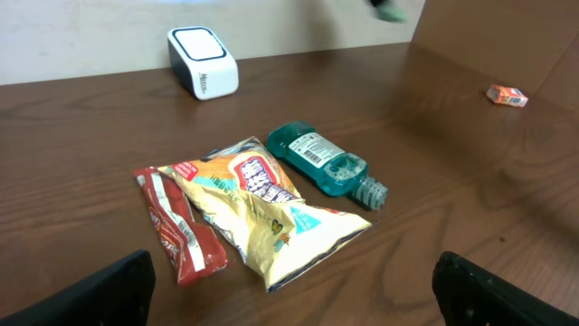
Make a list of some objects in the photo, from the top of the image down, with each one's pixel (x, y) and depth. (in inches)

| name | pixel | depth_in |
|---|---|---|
| white box-shaped device | [200, 62] | 19.4 |
| small orange box | [514, 97] | 27.3 |
| green mouthwash bottle | [338, 173] | 14.2 |
| yellow snack bag | [241, 189] | 11.8 |
| red snack wrapper | [193, 248] | 10.1 |

